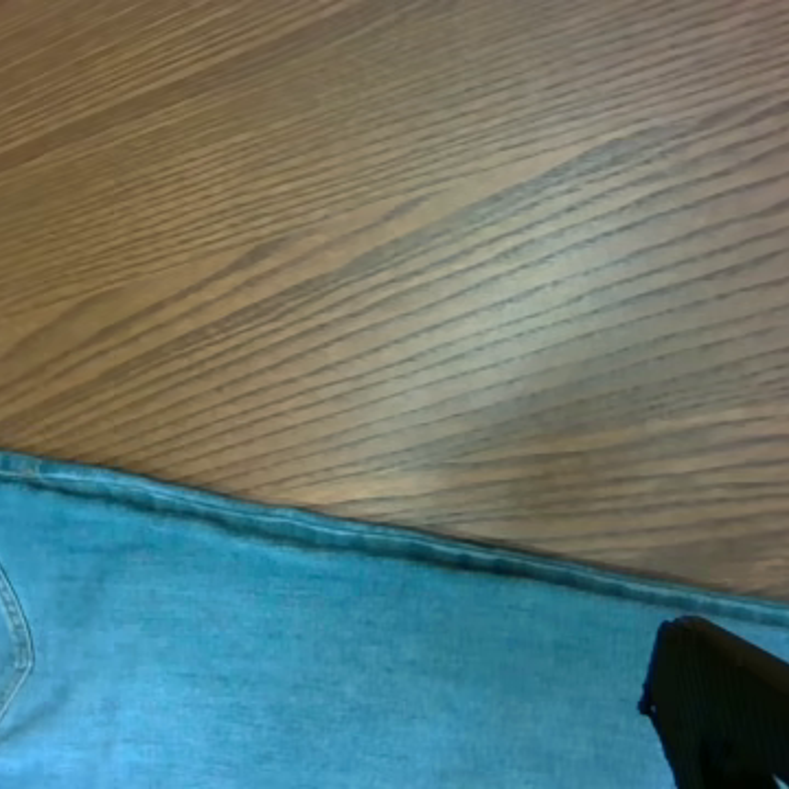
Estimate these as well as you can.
In normalised coordinates running from -1 at the left edge to +1 at the right edge, is the denim seen at [244, 645]'s horizontal coordinate positive or negative? negative
A puck slides from the denim seen at [244, 645] horizontally toward the right border of the image. Will it go over the image's central vertical line? yes
